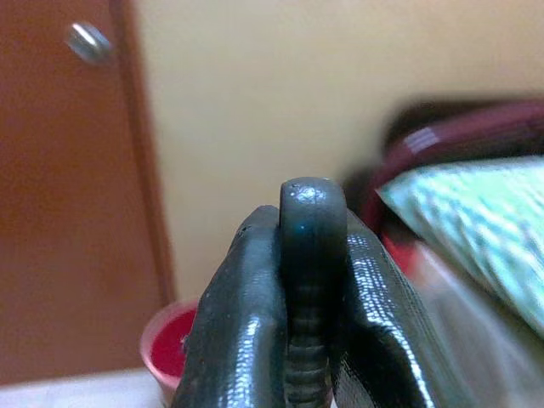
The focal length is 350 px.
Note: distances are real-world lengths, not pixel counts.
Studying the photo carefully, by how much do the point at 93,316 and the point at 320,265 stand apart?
1026 millimetres

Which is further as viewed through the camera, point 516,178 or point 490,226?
point 516,178

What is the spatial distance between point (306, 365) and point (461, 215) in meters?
0.574

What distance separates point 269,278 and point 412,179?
0.719 metres

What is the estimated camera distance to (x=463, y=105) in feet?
2.755

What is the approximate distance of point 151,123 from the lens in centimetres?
73.7

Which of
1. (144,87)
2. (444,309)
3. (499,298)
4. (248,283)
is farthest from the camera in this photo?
(144,87)

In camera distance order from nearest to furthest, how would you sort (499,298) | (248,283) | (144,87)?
(248,283) < (499,298) < (144,87)

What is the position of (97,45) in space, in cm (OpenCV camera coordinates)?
(-32.0, -28.1, 61.8)

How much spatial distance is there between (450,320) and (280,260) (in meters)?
0.599

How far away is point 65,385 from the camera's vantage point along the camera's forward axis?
0.976 m

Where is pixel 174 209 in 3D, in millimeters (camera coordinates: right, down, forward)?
(-241, 24, 838)

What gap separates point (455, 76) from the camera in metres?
0.820

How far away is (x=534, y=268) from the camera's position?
0.439 metres

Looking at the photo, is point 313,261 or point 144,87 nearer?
point 313,261

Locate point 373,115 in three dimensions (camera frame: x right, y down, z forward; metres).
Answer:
(0.239, -0.201, 0.813)

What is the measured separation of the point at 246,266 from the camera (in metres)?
0.064

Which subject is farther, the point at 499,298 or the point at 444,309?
the point at 444,309

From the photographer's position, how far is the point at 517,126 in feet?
2.551

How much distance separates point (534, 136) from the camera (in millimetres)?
797

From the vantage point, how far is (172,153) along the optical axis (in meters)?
0.779

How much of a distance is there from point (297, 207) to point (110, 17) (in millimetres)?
713

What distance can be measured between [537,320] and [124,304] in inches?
35.01
